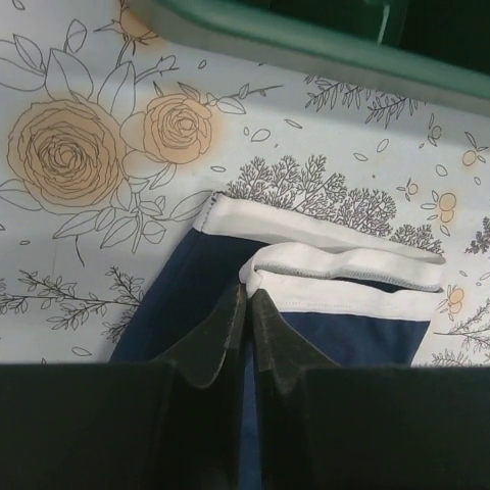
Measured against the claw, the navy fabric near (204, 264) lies left.
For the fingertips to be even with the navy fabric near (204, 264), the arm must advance 2.1 centimeters.
